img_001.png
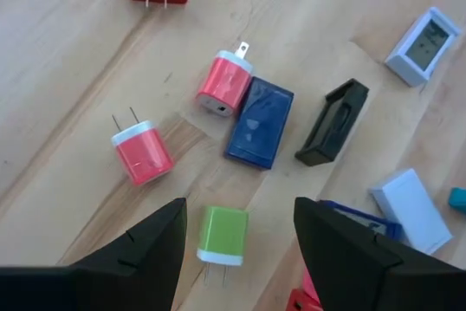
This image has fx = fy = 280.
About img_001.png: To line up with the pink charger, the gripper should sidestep left.
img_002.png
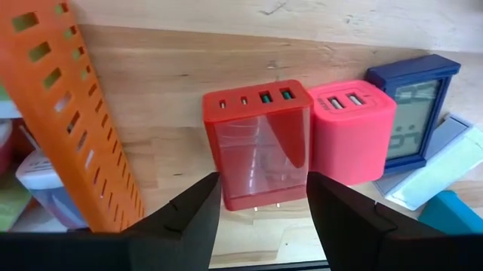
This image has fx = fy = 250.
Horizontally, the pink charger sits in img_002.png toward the right.
